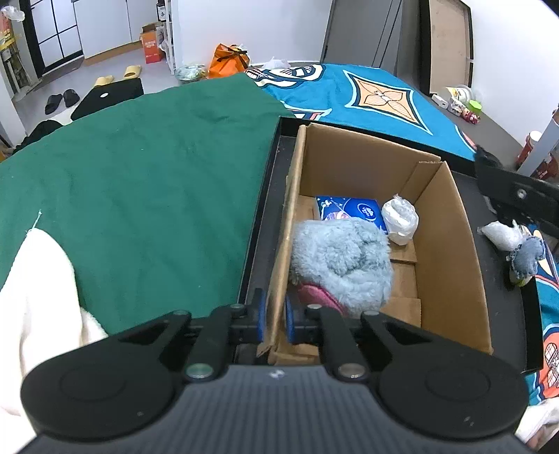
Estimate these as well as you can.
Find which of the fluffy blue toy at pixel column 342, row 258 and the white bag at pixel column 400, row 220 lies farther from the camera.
The white bag.
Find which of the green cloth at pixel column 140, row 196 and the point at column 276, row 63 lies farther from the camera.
The point at column 276, row 63.
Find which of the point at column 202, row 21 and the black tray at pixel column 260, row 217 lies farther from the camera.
The point at column 202, row 21.
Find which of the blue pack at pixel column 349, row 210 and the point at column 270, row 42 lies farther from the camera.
The point at column 270, row 42.
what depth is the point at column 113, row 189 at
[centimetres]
29 centimetres.
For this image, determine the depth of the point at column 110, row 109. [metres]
0.38 metres.
